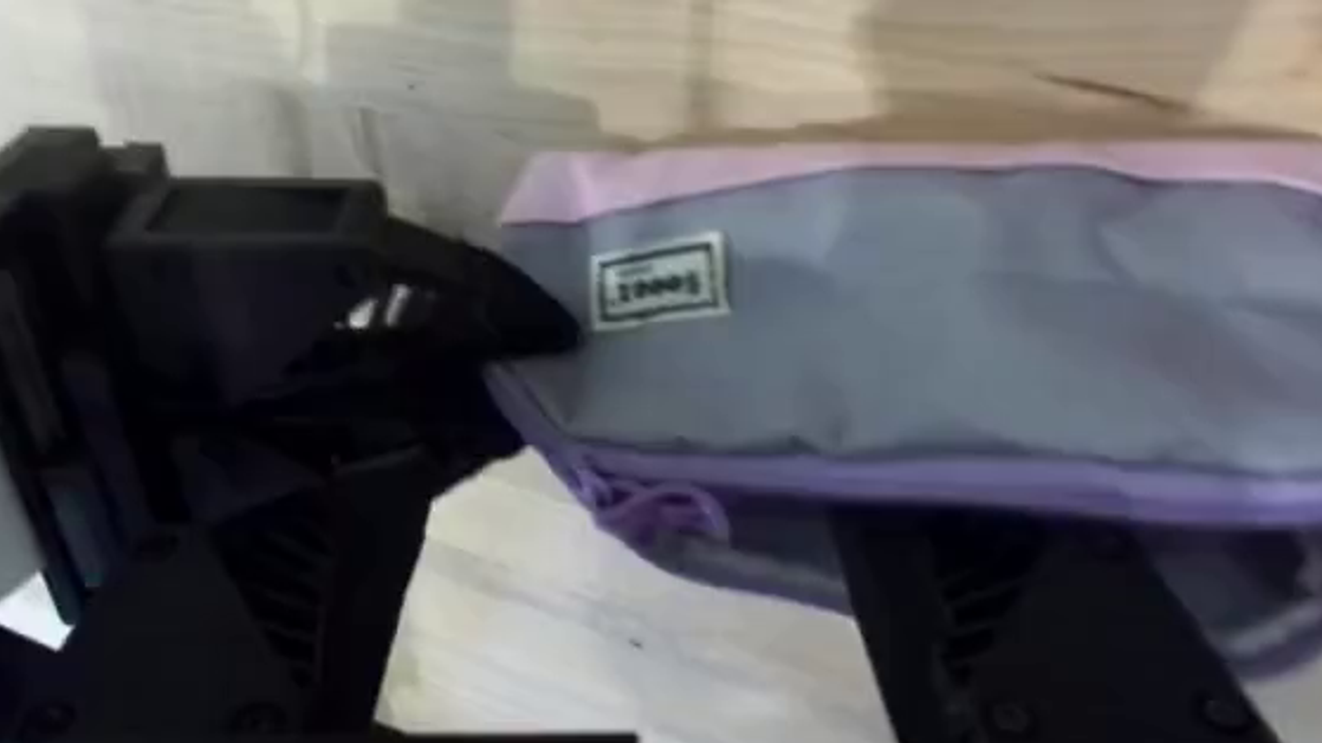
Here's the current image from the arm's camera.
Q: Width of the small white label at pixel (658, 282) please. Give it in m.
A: 0.020 meters
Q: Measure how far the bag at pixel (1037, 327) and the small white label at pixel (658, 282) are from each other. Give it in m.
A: 0.089 meters
